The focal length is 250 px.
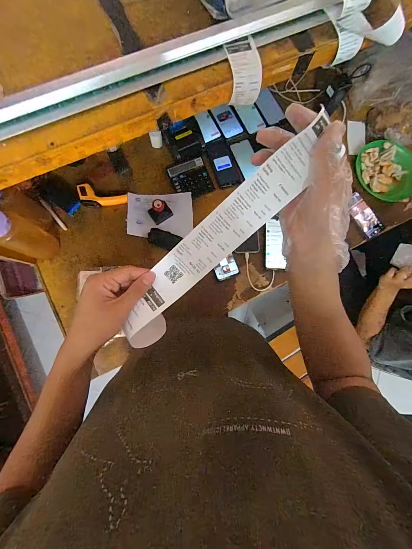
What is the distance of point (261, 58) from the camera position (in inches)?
17.26

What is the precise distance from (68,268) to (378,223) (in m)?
1.008

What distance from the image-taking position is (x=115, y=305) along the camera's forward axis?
13.20 inches

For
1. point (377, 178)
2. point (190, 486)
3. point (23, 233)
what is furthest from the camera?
point (377, 178)

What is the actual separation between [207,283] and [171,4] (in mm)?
628

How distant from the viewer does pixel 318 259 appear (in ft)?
0.986

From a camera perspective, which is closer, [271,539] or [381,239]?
[271,539]

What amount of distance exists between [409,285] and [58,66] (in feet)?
2.941

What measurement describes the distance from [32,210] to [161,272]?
2.115 ft

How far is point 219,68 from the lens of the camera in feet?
1.386

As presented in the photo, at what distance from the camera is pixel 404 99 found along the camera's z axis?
80.8 centimetres

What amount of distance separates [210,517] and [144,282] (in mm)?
336

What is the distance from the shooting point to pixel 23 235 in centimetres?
73.0

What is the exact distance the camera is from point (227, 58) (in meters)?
0.426

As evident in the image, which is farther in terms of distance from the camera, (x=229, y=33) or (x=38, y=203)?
(x=38, y=203)

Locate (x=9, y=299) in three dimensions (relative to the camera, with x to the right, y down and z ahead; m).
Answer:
(-1.112, 0.140, 1.412)

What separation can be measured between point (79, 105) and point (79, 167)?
435 mm

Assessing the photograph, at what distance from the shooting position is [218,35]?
0.421 metres

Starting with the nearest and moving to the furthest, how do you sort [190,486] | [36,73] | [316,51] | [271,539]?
1. [271,539]
2. [190,486]
3. [36,73]
4. [316,51]

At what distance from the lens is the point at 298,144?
0.276m

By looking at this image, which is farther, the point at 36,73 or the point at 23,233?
the point at 23,233

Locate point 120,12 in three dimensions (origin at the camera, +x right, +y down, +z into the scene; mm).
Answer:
(-153, -469, 436)

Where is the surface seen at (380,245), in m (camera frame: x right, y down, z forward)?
(0.733, -0.124, 1.039)
